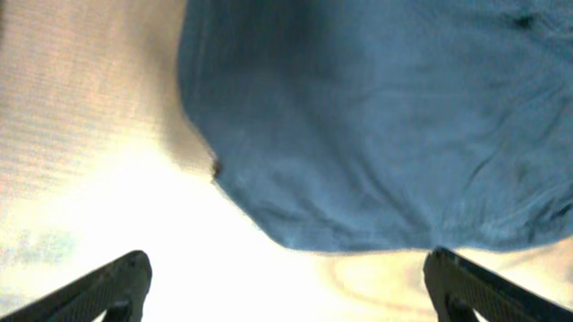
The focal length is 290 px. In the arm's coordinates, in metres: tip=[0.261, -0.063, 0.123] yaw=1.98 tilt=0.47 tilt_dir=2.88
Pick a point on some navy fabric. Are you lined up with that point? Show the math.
Navy fabric: at (379, 110)
Where the gripper would land: (233, 189)
Offset right in the image ≈ 0.125 m
Offset up in the image ≈ 0.064 m
Image right, in the arm's axes = (cos(yaw), sin(yaw)) = (cos(1.98), sin(1.98)) = (-0.398, 0.917)
Image up, in the arm's axes = (-sin(yaw), cos(yaw)) = (-0.917, -0.398)
Move = offset right × image right + offset up × image up = 0.125 × (-0.398, 0.917) + 0.064 × (-0.917, -0.398) = (-0.108, 0.089) m
New position = tip + move = (0.261, -0.063) + (-0.108, 0.089) = (0.153, 0.026) m
Length of the move = √((-0.108)² + 0.089²) = 0.140 m
Lined up (within 0.02 m)? 0.140 ≥ 0.02, so no
